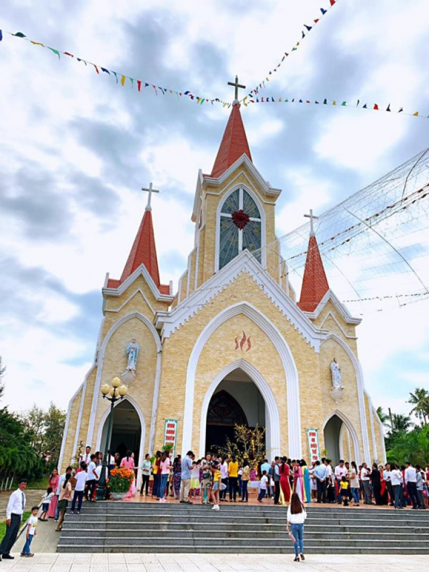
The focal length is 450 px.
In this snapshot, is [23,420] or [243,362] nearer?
[243,362]

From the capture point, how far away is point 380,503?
47.3 ft

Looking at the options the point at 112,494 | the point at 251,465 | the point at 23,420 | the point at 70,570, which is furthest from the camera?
the point at 23,420

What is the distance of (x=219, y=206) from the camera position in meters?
24.9

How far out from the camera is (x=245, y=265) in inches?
833

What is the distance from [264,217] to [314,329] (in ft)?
25.4

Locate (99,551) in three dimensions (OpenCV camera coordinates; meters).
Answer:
(-2.21, 5.11, 8.66)

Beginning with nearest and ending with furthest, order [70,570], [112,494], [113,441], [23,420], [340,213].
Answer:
[70,570]
[340,213]
[112,494]
[113,441]
[23,420]

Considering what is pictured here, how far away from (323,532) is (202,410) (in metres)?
8.60

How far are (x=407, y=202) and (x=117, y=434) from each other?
2423 cm

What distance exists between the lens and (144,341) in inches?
824

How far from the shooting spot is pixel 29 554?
7922mm

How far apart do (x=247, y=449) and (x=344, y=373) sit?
627cm

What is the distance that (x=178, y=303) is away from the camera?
21.6 metres

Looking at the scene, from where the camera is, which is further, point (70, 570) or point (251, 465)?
point (251, 465)

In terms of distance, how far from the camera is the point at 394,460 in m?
35.0

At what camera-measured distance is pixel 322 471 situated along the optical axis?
13938 mm

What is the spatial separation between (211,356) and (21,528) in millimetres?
9982

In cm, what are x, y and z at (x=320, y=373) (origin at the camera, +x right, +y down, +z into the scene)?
(504, 416, 2147)

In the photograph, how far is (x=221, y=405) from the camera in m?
22.6

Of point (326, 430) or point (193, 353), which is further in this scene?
point (326, 430)

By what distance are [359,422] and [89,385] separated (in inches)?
505

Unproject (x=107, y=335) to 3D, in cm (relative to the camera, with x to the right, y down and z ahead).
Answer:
(-490, 227, 2067)
